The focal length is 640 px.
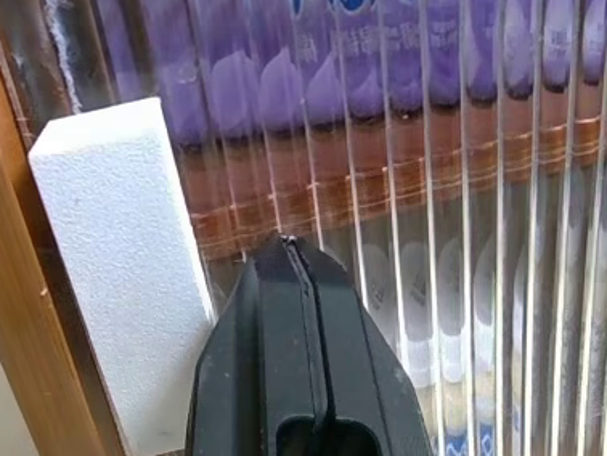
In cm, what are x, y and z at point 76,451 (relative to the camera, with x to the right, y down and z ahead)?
(-4.1, 4.1, 11.1)

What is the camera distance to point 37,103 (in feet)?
0.31

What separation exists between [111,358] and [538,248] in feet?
0.31

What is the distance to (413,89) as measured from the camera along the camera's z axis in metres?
0.12

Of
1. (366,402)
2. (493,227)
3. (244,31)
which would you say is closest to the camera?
(366,402)

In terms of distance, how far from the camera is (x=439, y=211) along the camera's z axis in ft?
0.40

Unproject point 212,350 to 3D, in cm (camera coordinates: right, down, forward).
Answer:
(-1.2, 1.6, 8.0)

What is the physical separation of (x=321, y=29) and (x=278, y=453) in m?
0.07

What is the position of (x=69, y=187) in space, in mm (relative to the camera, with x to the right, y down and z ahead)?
(-32, -6, 84)

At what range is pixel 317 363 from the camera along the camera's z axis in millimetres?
75

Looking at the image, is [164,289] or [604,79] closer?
[164,289]

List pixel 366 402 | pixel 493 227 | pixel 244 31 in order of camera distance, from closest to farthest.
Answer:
pixel 366 402 < pixel 244 31 < pixel 493 227

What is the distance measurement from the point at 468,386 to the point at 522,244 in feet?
0.11

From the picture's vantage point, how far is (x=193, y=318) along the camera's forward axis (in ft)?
0.30

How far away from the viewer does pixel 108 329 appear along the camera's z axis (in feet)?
0.30

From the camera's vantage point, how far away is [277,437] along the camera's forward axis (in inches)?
2.64

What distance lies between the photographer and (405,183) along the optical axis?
0.12 m

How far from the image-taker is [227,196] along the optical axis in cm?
11.1

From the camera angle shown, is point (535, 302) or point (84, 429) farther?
point (535, 302)

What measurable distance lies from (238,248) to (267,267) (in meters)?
0.02

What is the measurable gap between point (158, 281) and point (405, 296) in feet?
0.19

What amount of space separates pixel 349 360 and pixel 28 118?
61mm

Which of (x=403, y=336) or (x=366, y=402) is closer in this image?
(x=366, y=402)
